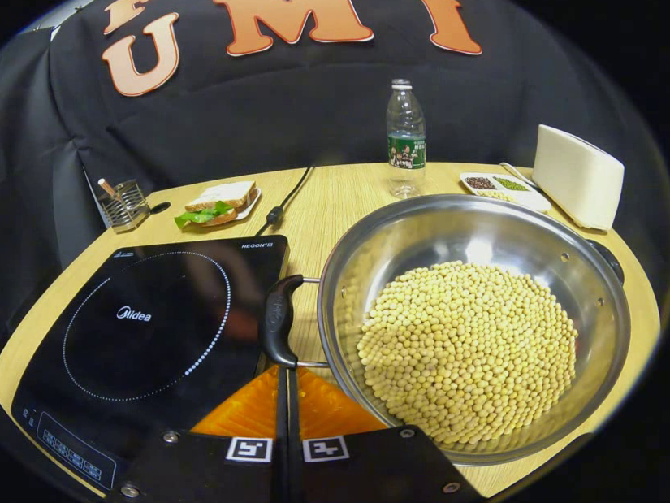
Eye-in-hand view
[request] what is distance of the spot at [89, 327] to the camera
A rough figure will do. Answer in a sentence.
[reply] In camera coordinates, the spot at [89, 327] has a depth of 15 cm.
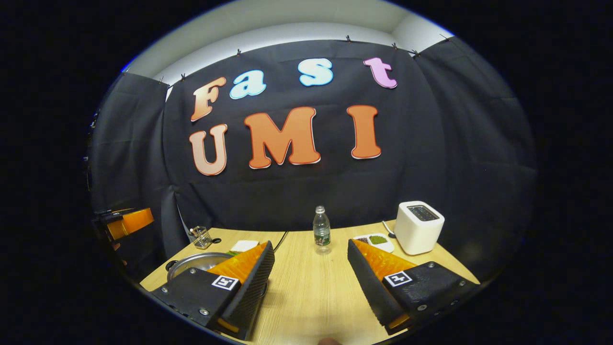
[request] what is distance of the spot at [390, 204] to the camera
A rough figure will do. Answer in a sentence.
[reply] In camera coordinates, the spot at [390, 204] has a depth of 71 cm.
